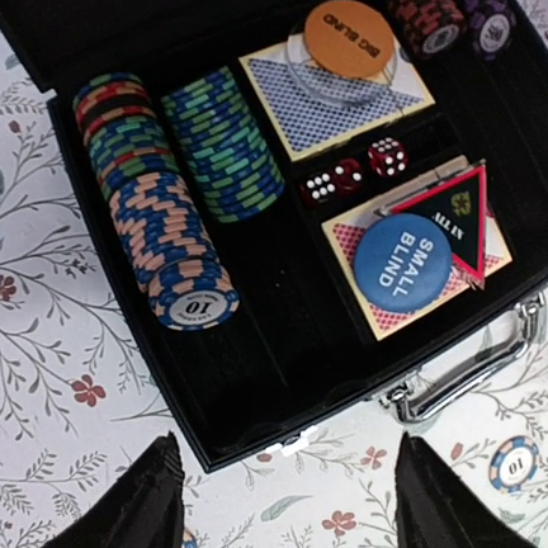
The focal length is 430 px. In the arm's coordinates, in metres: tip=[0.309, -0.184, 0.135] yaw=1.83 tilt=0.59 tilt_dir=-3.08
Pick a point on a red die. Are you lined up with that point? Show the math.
Red die: at (388, 156)
Spot straight below the gripper: (260, 372)
Offset right in the image ≈ 0.065 m
Offset up in the image ≈ 0.108 m
Image right, in the arm's axes = (cos(yaw), sin(yaw)) = (cos(1.83), sin(1.83)) = (-0.256, 0.967)
Image up, in the arm's axes = (-sin(yaw), cos(yaw)) = (-0.967, -0.256)
Move = offset right · image right + offset up · image up = 0.065 · (-0.256, 0.967) + 0.108 · (-0.967, -0.256) = (-0.121, 0.035) m
Target = tip + move = (0.309, -0.184) + (-0.121, 0.035) = (0.188, -0.149) m
Length of the move = √((-0.121)² + 0.035²) = 0.126 m
Lined up (within 0.02 m)? 0.126 ≥ 0.02, so no
